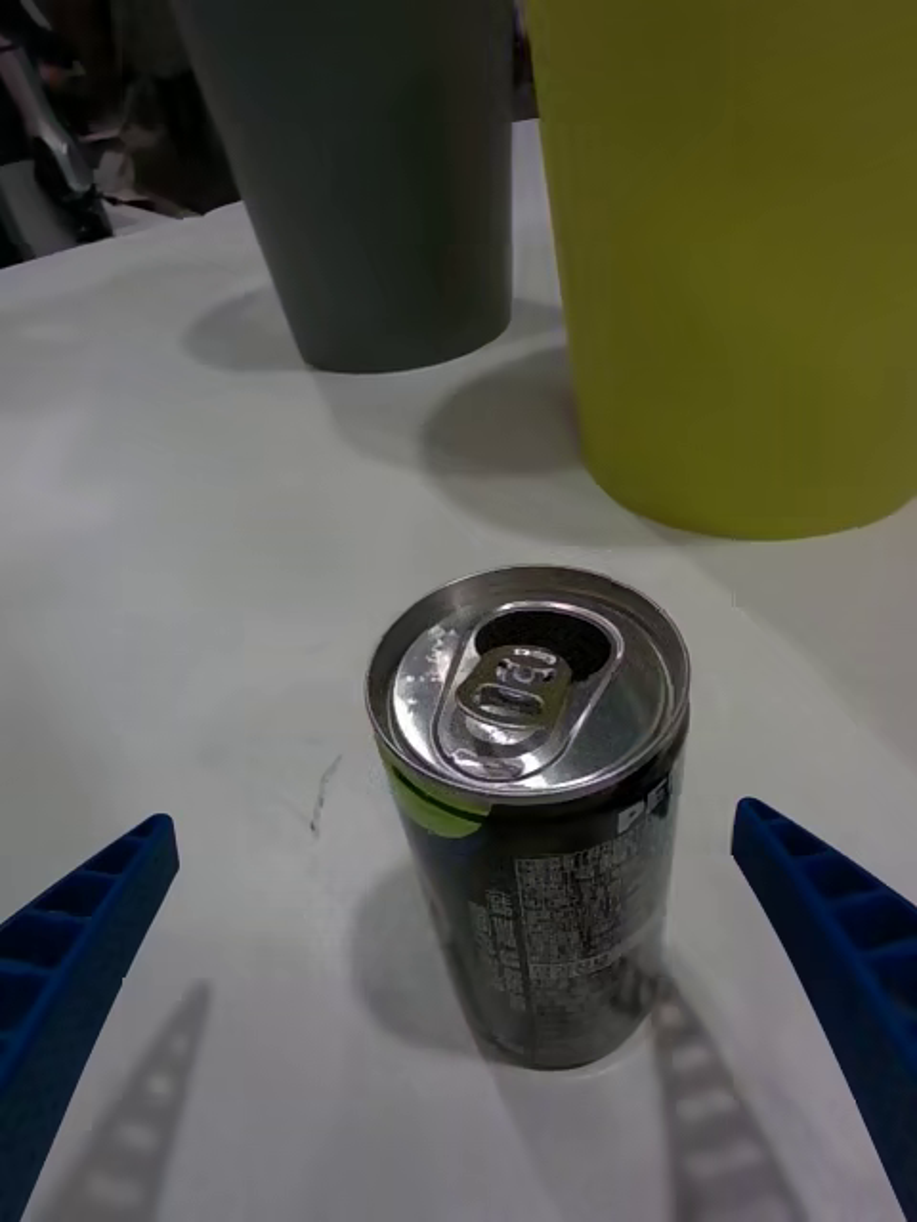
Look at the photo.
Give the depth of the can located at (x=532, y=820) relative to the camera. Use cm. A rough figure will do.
11 cm
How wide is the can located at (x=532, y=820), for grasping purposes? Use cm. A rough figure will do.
5 cm
